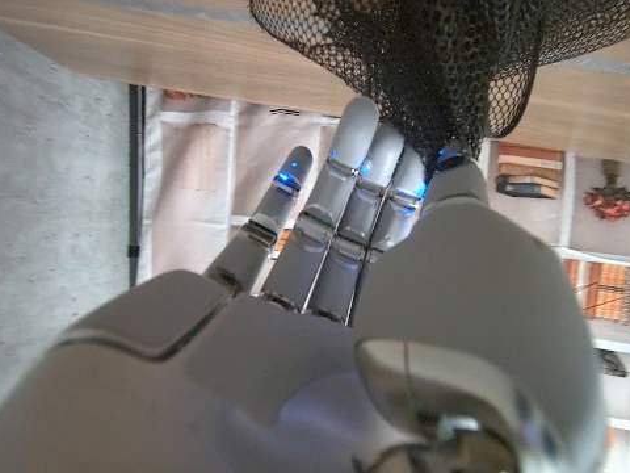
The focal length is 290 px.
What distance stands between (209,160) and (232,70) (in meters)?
0.206

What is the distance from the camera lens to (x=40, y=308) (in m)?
0.619

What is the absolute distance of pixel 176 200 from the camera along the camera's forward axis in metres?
0.659

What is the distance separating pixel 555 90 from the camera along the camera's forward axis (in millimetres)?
362

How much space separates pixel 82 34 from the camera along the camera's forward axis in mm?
470

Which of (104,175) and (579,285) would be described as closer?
(579,285)

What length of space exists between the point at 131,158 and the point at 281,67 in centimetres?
43.3

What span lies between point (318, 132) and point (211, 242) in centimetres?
31.4

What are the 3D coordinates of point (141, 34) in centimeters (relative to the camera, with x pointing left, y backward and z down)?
(24.1, -43.7, -25.9)

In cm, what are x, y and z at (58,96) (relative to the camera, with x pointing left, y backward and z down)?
(48.0, -59.6, -24.2)

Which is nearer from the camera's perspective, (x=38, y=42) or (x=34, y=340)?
(x=38, y=42)

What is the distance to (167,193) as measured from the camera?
0.661 meters

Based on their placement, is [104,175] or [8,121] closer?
[8,121]

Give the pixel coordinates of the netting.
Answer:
(436,54)

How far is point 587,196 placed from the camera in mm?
533

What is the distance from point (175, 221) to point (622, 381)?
0.955 meters

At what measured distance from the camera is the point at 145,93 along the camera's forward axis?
663 mm

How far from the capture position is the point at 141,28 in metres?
0.419
